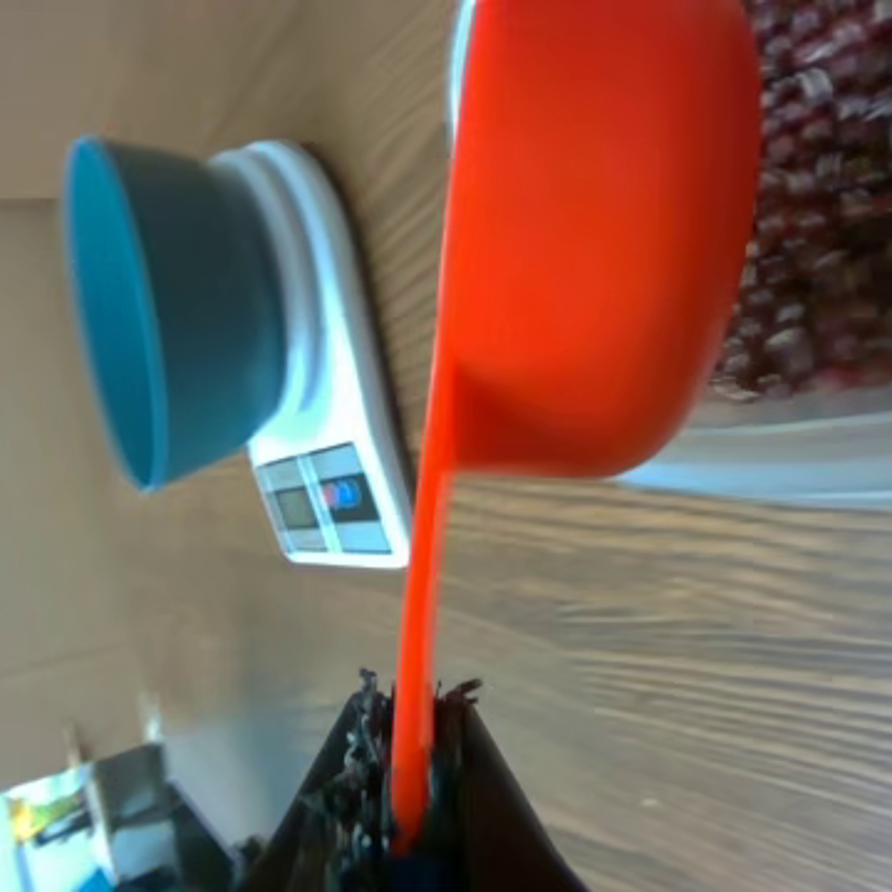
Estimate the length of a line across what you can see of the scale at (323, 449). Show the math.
Physical size ≈ 21.2 cm
Edge pixels: (256, 145), (351, 566)
Apparent size = √((351 − 256)² + (566 − 145)²) = 432 px
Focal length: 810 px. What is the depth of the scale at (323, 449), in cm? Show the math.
Distance from the camera = focal length × physical size ÷ apparent size = 810 × 21.2 ÷ 432 = 39.8 cm
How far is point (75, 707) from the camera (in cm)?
110.4
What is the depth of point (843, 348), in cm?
14.6
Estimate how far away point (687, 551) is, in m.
0.240
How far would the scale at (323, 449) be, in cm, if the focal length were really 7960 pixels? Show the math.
Distance from the camera = focal length × physical size ÷ apparent size = 7960 × 21.2 ÷ 432 = 390.6 cm
